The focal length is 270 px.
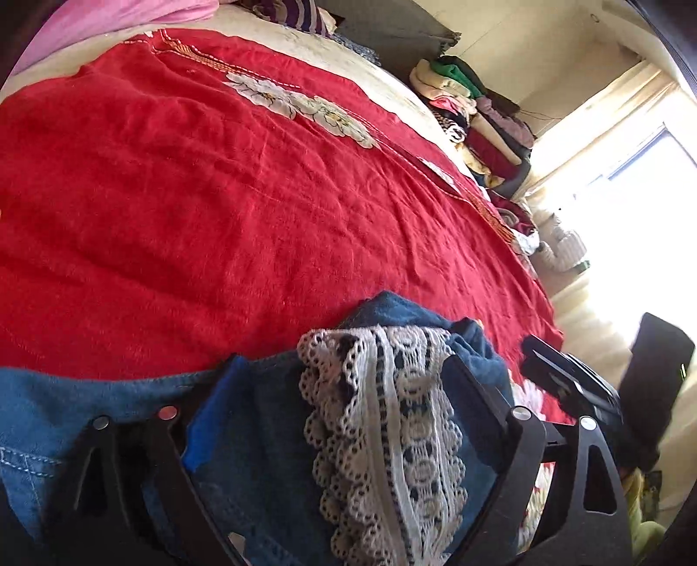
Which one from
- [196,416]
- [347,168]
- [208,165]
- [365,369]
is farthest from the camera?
[347,168]

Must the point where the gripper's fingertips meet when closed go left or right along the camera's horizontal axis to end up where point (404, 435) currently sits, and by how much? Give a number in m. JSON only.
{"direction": "right", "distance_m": 0.021}

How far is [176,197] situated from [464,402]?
0.499 feet

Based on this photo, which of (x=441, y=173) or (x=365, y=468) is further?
(x=441, y=173)

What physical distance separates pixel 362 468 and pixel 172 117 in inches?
8.07

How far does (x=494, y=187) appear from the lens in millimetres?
1548

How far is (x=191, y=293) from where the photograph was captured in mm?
97

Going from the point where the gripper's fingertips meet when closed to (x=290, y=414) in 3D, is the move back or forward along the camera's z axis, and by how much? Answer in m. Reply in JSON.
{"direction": "back", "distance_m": 0.040}

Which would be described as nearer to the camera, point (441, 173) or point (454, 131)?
point (441, 173)

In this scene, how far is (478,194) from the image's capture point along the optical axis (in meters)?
0.518

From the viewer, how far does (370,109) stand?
0.401 meters

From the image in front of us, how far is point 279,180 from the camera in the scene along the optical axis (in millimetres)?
155

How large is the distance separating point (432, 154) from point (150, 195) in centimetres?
50.5

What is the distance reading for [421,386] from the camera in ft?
0.312

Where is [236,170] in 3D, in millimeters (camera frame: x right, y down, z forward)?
(-64, -67, 135)

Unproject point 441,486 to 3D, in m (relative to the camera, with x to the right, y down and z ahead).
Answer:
(0.036, 0.075, 0.076)

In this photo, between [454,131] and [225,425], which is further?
[454,131]

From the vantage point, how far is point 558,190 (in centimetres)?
127.1

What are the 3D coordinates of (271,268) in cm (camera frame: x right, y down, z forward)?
(-3.7, -0.9, 12.7)

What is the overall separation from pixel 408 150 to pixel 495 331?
30.8cm

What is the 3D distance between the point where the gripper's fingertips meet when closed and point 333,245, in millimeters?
68

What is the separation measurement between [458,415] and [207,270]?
117 millimetres

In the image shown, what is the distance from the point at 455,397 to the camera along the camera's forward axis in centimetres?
8.9

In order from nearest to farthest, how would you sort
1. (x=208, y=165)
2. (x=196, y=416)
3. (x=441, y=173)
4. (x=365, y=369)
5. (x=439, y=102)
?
(x=196, y=416), (x=365, y=369), (x=208, y=165), (x=441, y=173), (x=439, y=102)

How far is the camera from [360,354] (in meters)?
0.090

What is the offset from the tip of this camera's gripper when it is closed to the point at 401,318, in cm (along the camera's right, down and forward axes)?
(2.9, -1.8, 1.0)

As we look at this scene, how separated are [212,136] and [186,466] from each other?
0.552 ft
